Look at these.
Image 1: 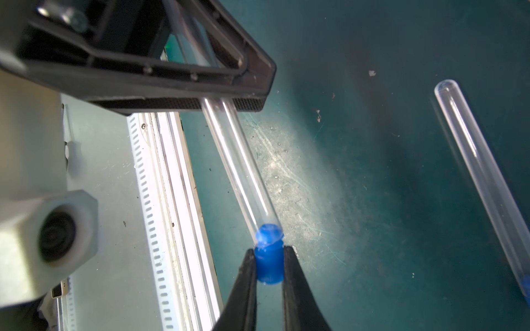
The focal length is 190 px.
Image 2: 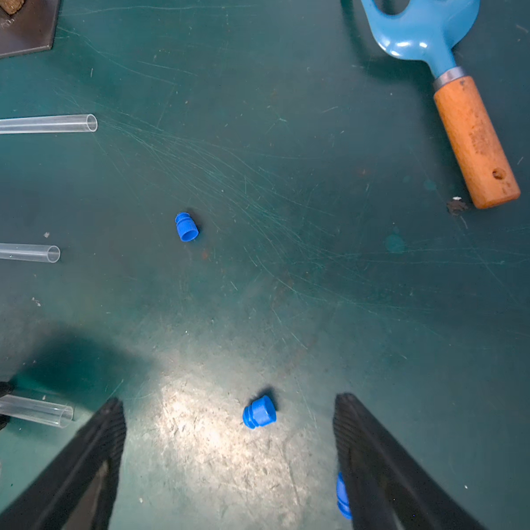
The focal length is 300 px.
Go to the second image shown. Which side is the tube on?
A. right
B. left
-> B
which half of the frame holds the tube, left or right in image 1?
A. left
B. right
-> B
